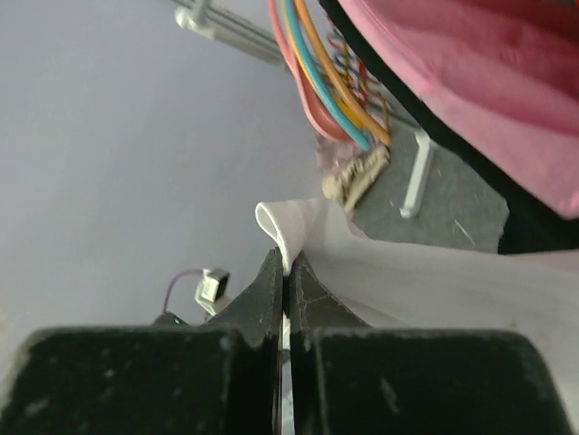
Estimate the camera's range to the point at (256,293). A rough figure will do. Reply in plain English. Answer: From the viewpoint of this photo, the point at (256,293) is 10 cm away.
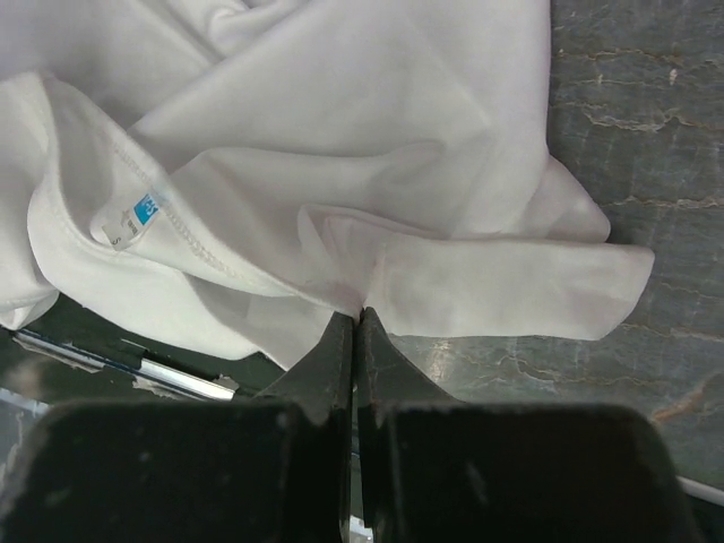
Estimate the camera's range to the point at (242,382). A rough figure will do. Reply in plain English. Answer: From the viewpoint of this photo, the point at (242,382) is 30 cm away.
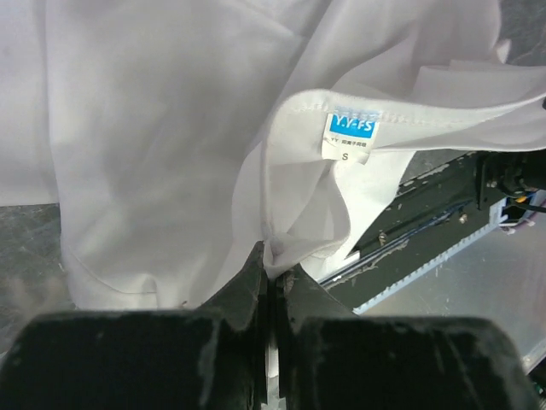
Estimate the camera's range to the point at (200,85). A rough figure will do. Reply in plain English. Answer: From the viewpoint of this photo, the point at (200,85) is 21 cm away.
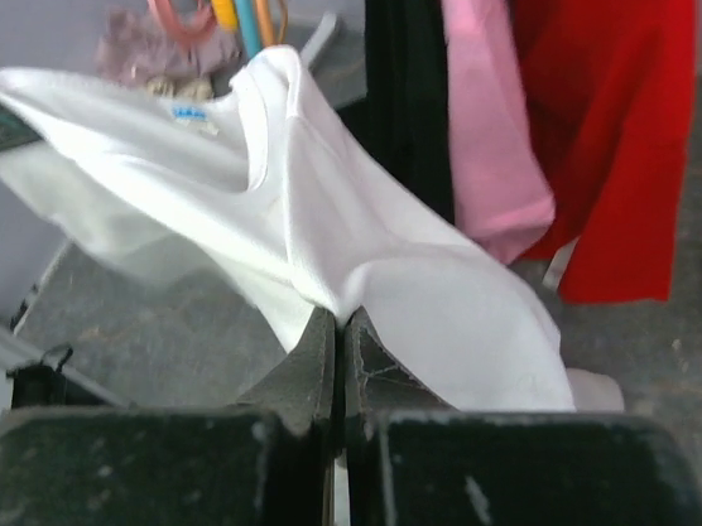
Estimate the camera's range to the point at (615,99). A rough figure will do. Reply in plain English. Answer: From the viewpoint of this photo, the point at (615,99) is 31 cm away.
